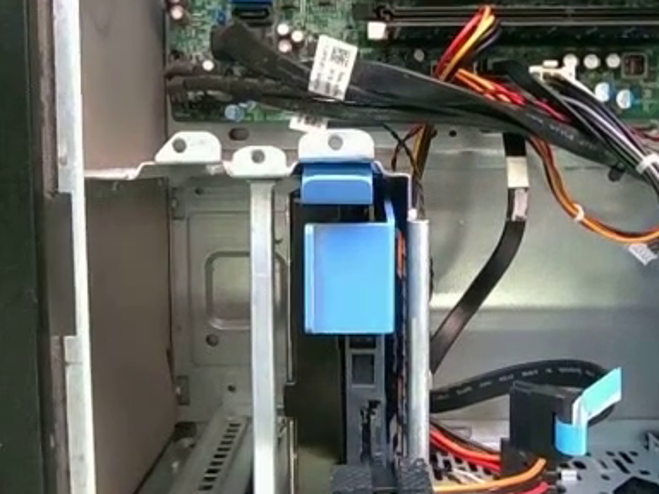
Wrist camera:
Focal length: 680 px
1. From this vantage point, how far off is the disk near (350,265)? (Unit: inches)
6.3
2. Distance, the disk near (350,265) to the surface at (321,289)? (Unit: inches)
0.3
3. What is the distance between the camera and the surface at (107,433)? (Unit: inches)
8.8
4. Need depth of the surface at (640,59) from the camera. (Unit: inches)
11.1
5. Does the gap between the lens and the surface at (555,102) exceed 7 inches? (yes/no)
yes
6. Straight-line distance, the surface at (555,102) to the surface at (107,433)? (Unit: inches)
7.4
7. I need to know: is the surface at (460,230) nearer the camera than the surface at (60,410) is? (yes/no)
no
